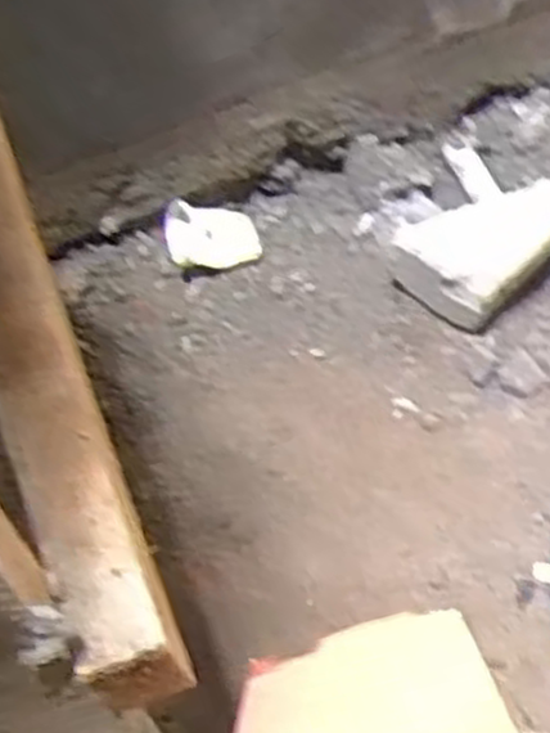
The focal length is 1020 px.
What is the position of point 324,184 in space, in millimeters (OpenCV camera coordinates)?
(57, -208, 1195)

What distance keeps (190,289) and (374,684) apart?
70.3 cm

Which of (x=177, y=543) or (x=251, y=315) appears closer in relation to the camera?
(x=177, y=543)

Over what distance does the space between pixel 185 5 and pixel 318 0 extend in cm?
13.5

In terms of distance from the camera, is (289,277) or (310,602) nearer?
(310,602)

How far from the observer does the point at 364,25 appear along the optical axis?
1057 mm

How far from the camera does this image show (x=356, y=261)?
3.781 ft

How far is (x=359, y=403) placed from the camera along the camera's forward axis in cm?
106.0

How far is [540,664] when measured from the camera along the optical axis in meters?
0.886

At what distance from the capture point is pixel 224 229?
3.780ft

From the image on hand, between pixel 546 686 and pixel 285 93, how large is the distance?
25.47 inches

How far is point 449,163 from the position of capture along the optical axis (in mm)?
1190

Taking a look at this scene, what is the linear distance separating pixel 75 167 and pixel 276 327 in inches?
10.40

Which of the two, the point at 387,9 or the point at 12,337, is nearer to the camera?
the point at 12,337

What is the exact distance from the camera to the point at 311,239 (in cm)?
117.1

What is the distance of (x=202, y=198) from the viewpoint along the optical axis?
3.802 ft

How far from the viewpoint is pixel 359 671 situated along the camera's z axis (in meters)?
0.507

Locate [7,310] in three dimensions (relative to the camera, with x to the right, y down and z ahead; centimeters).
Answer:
(-12.9, -2.6, 50.2)

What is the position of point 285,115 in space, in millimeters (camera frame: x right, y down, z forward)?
(12, -268, 1120)

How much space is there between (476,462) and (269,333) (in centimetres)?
26.7

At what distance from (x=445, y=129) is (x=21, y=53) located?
1.691 feet

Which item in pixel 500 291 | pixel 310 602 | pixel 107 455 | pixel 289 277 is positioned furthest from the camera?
pixel 289 277

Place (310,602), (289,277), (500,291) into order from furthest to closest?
(289,277), (500,291), (310,602)
